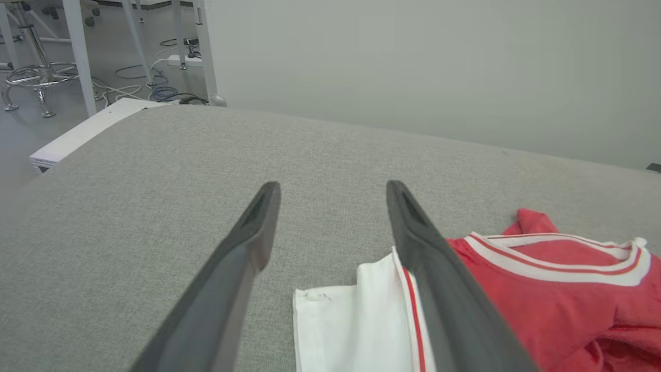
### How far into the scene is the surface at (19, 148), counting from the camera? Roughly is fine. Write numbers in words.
Eight hundred fifty-nine millimetres.

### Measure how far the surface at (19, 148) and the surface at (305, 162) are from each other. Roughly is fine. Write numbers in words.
One thousand one hundred seventy millimetres.

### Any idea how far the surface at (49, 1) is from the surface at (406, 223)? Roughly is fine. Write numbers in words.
Two thousand eight hundred eighty-eight millimetres.

